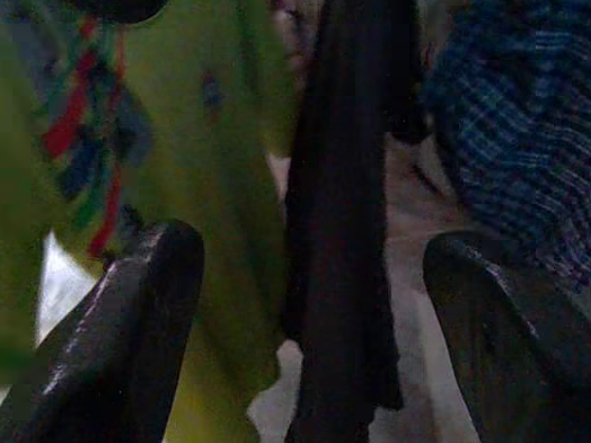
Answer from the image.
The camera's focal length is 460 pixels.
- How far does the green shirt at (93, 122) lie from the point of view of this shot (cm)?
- 27.0 centimetres.
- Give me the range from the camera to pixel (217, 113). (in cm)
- 37.7 centimetres.
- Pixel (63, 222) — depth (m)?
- 0.269 metres.
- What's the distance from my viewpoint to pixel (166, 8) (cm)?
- 30.6 centimetres.
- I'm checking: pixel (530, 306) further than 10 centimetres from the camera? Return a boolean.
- False
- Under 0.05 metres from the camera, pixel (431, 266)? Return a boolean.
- False
